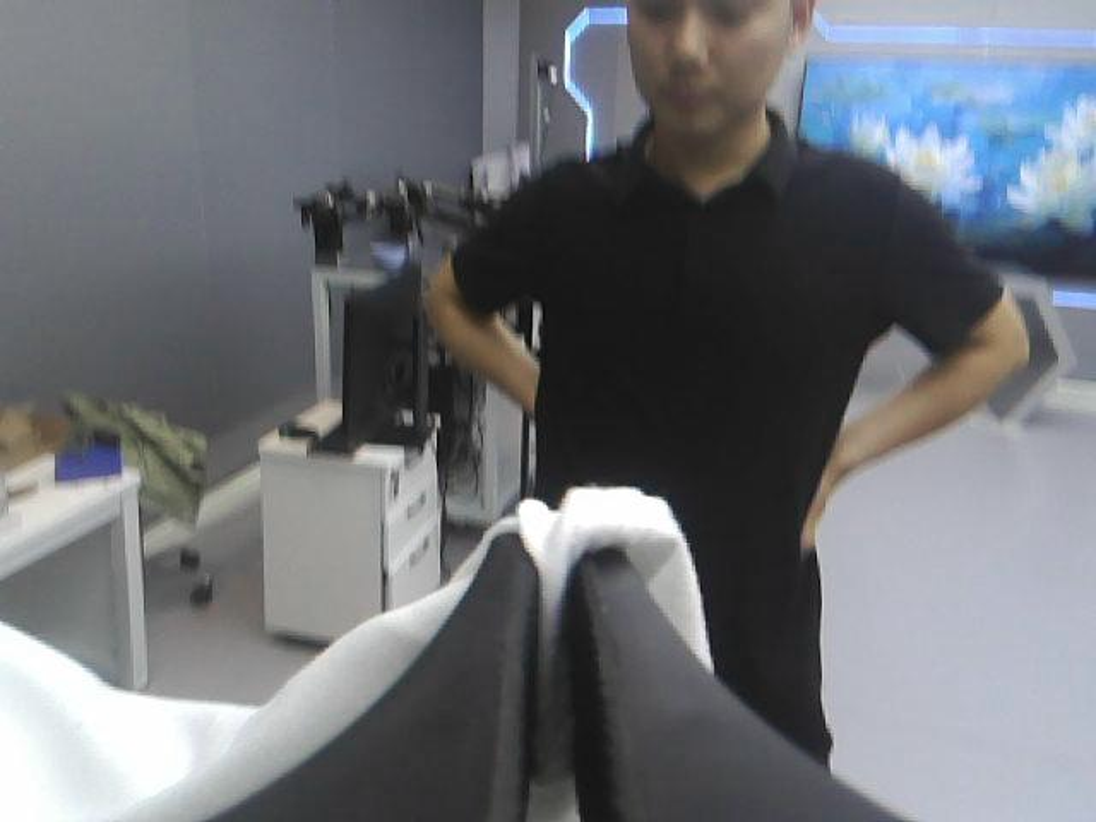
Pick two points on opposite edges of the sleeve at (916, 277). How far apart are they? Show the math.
True size ≈ 11.0 cm
Edges: (886, 313), (953, 235)
Size in the image = √((953 - 886)² + (313 - 235)²) = 103 px
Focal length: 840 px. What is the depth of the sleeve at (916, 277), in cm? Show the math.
Depth = focal length × true size / size in the image = 840 × 11.0 / 103 = 89.7 cm
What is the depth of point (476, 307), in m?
1.102
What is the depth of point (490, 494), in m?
3.438
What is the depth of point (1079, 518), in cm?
358.8
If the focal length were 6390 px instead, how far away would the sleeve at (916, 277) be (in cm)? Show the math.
Depth = focal length × true size / size in the image = 6390 × 11.0 / 103 = 682.4 cm
